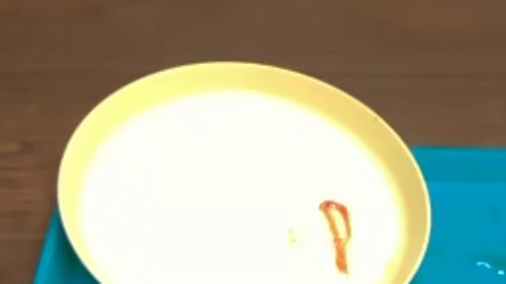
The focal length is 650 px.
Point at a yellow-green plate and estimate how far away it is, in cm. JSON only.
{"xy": [245, 205], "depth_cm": 34.1}
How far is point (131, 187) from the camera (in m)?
0.338
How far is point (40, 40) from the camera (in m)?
0.504
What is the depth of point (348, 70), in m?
0.492
